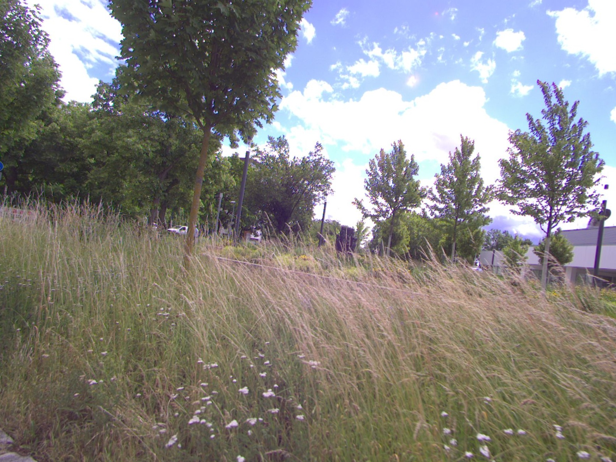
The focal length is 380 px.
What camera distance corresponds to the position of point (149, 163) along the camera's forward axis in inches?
825

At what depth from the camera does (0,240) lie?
6.21 m

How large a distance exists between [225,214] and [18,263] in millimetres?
43484

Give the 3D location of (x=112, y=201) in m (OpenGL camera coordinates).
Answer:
(-14.02, 1.99, -28.17)

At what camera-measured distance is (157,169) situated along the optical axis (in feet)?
70.4

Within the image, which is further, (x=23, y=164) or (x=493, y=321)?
(x=23, y=164)

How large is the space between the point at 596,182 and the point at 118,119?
71.3 ft

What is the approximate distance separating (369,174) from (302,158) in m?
19.6

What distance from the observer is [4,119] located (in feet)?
35.3

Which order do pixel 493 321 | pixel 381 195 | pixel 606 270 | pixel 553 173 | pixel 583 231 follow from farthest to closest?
1. pixel 583 231
2. pixel 606 270
3. pixel 381 195
4. pixel 553 173
5. pixel 493 321

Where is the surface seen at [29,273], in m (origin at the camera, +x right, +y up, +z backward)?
(-3.02, -0.44, -4.28)

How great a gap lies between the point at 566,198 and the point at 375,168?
9.14 meters

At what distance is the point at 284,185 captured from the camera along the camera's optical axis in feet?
114

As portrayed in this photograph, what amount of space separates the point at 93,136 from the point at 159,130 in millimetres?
3035

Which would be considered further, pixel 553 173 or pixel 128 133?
pixel 128 133

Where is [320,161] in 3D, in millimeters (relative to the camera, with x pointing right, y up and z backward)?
(1311, 6400, -36866)

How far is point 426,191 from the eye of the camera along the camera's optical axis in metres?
18.9

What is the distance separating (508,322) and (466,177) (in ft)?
49.5

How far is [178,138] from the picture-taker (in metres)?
22.3

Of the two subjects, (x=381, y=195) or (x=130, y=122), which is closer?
(x=381, y=195)

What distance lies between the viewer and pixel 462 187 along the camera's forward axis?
16898mm

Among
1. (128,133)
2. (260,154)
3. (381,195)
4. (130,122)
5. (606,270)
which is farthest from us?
(606,270)

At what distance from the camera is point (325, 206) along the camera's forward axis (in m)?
35.3
